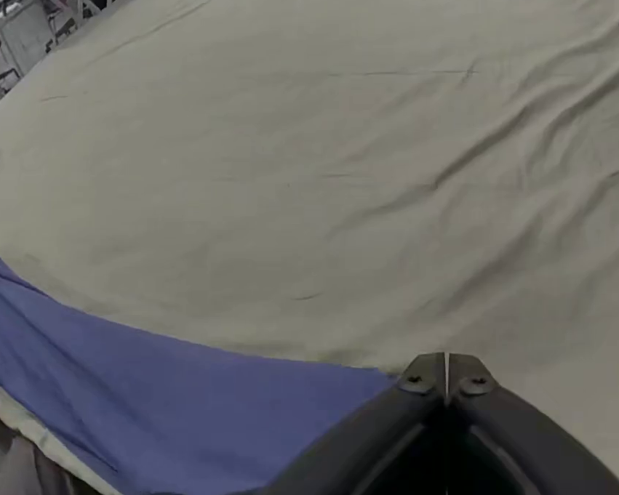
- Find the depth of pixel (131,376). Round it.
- Its depth is about 14 inches.
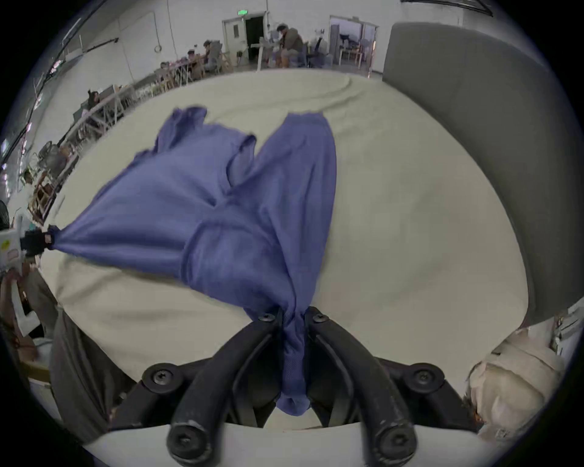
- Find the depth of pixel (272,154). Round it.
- Its depth is about 10 inches.
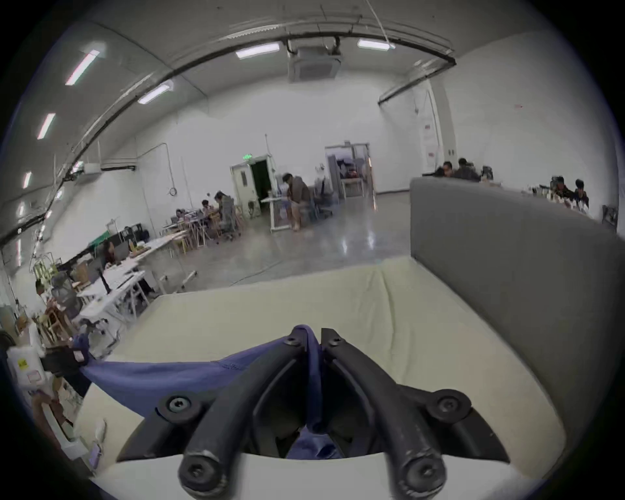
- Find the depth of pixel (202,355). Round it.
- Its depth is about 24 inches.
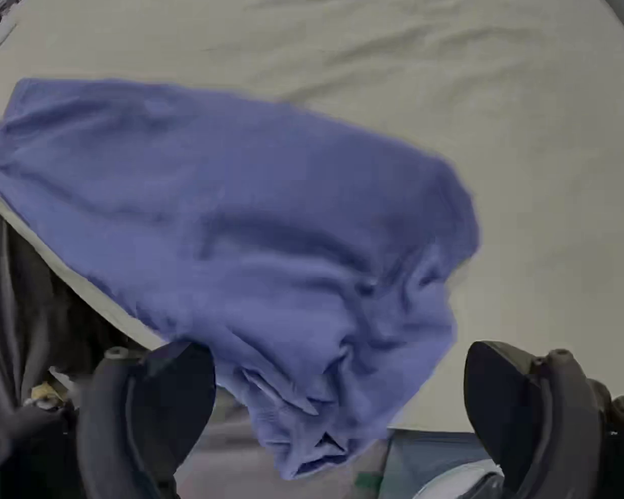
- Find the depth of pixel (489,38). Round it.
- Its depth is about 9 inches.
